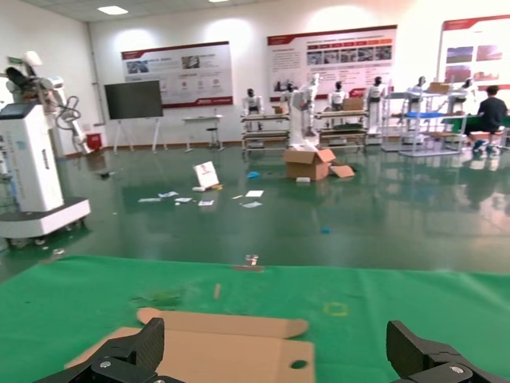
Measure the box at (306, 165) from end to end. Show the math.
True span ~ 59.6 cm
Edges: (286, 165), (329, 165)
Apparent span = 329 - 286 = 43 px
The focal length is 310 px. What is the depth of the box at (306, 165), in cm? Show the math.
Depth = focal length * true span / apparent span = 310 * 59.6 / 43 = 429.7 cm
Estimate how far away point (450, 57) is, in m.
6.33
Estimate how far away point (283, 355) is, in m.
0.45
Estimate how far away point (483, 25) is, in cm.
609.0
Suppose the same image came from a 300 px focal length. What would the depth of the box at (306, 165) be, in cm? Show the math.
Depth = focal length * true span / apparent span = 300 * 59.6 / 43 = 415.8 cm
